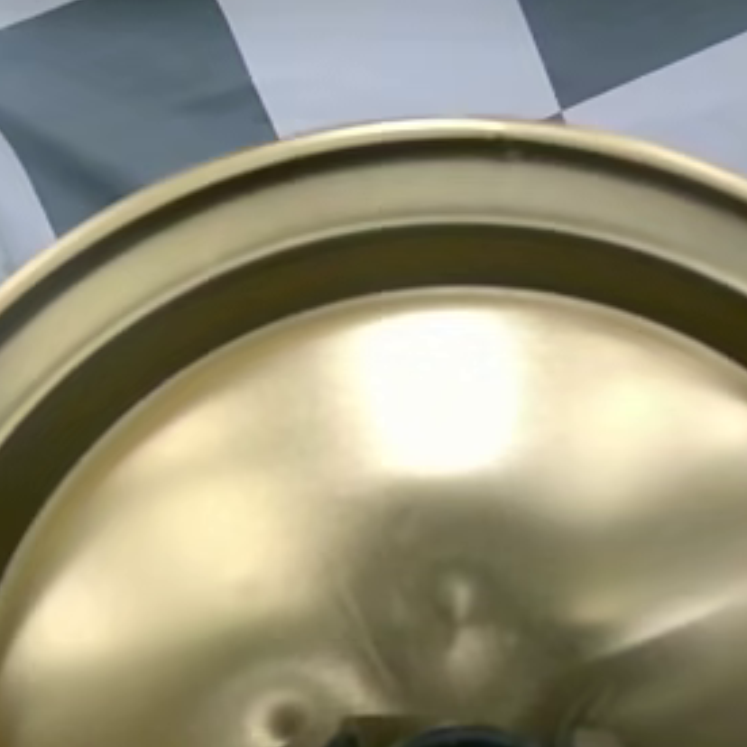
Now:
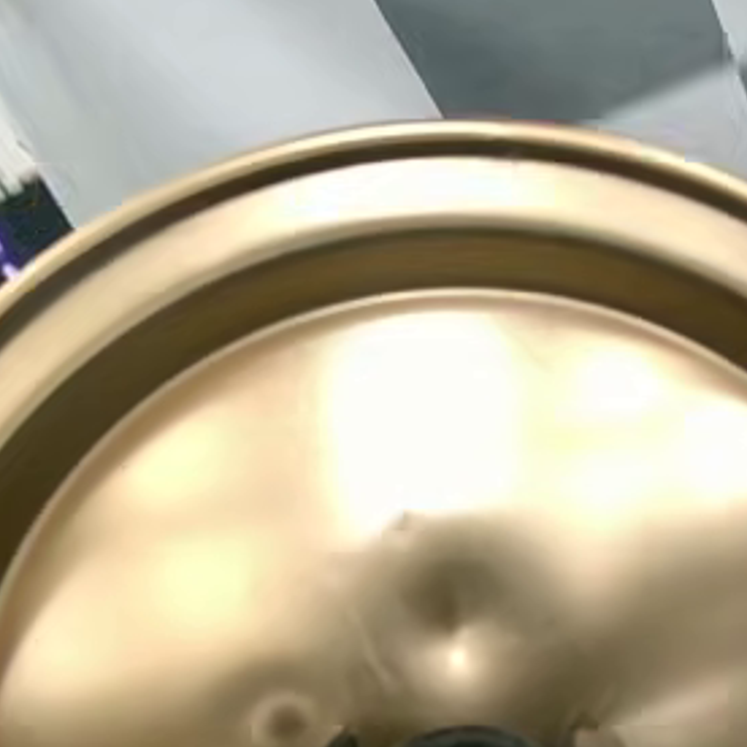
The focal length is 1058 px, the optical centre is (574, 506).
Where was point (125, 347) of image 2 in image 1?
moved
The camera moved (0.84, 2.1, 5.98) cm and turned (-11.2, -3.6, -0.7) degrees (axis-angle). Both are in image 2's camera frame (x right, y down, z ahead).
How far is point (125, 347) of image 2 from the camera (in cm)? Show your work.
Same point in image 1: it moved, so can't triangulate
Depth by eye ≈ 14.5 cm
